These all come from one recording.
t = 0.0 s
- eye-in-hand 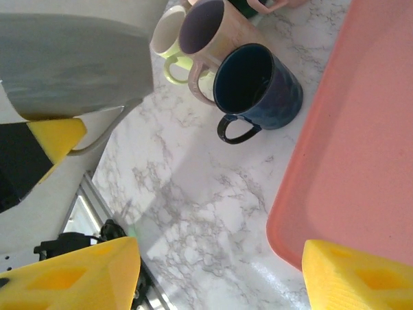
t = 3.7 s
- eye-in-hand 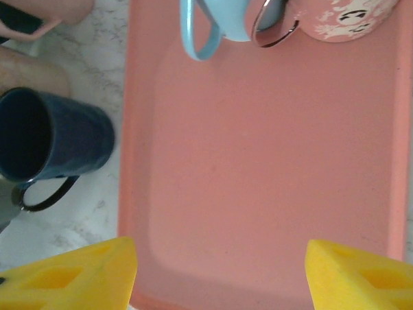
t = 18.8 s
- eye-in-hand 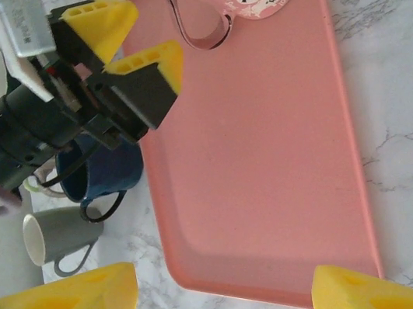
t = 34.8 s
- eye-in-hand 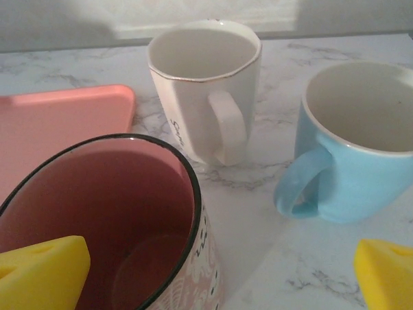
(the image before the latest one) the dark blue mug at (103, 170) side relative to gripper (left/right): Left
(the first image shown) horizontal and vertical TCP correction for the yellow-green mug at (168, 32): 0.090 m left; 0.060 m up
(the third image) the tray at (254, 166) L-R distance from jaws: 0.029 m right
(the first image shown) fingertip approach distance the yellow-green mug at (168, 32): 0.416 m
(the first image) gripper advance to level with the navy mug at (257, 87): 0.324 m
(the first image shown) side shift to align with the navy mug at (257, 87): 0.051 m right
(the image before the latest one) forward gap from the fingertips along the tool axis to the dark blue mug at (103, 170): 0.267 m
